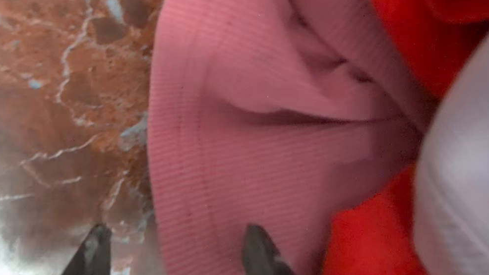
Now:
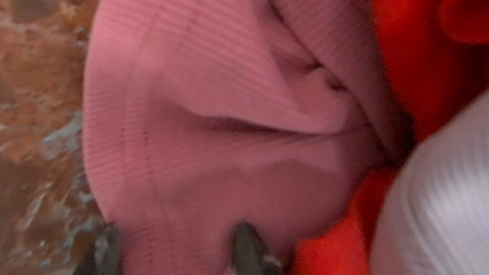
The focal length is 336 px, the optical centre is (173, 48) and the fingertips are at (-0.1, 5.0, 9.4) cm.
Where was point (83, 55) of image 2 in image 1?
[148, 67]
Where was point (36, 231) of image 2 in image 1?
[117, 211]
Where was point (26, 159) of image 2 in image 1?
[108, 150]
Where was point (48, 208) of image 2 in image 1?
[125, 192]
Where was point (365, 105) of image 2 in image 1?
[393, 94]
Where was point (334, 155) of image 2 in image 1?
[368, 140]
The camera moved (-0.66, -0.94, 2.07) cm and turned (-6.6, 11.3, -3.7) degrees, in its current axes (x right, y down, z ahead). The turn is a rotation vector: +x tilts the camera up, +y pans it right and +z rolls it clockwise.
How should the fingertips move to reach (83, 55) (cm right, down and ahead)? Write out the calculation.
Match in image 1: (148, 67)
Lens distortion: small
Without the rotation = (148, 67) rotated by (6.6, -11.3, 3.7) degrees = (79, 24)
Parallax in y = 24 - 55 = -31 px
Pixels from centre = 24 - 48 = -24 px
Depth = (focal length × move down - pixels from centre × move ahead) / parallax = (336 × (-0.94) - (-24) × 2.07) / (-31) = (-315.84 - (-49.68)) / (-31) = -266.16 / (-31) = 8.6 cm
Right of the camera = (x - centre x) × depth / focal length = (83 - 173) × 8.6 / 336 = -2.3 cm
Down from the camera = (y - centre y) × depth / focal length = (55 - 48) × 8.6 / 336 = 0.2 cm
From the fingertips = (right, down, depth) - fingertips = (-2.3, 0.2, 8.6) - (-0.1, 5.0, 9.4) = (-2.2, -4.8, -0.8) cm
If I closed now, would that point be between the fingertips? no
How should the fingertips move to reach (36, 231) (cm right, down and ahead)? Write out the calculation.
Match in image 1: (117, 211)
Lens distortion: small
Without the rotation = (117, 211) rotated by (6.6, -11.3, 3.7) degrees = (41, 167)
Parallax in y = 167 - 231 = -64 px
Pixels from centre = 167 - 48 = 119 px
Depth = (focal length × move down - pixels from centre × move ahead) / parallax = (336 × (-0.94) - 119 × 2.07) / (-64) = (-315.84 - 246.33) / (-64) = -562.17 / (-64) = 8.8 cm
Right of the camera ≈ -3.6 cm
Down from the camera ≈ 4.5 cm
From the fingertips = (right, down, depth) - fingertips = (-3.6, 4.5, 8.8) - (-0.1, 5.0, 9.4) = (-3.5, -0.5, -0.6) cm
If I closed now, would that point be between the fingertips? maybe
